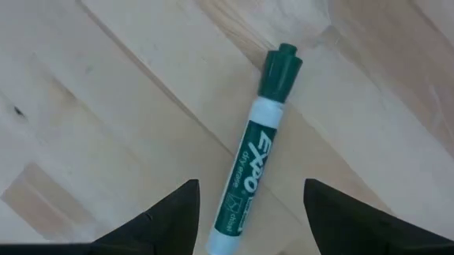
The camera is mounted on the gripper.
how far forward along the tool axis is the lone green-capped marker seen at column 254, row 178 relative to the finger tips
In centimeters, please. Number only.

2.8

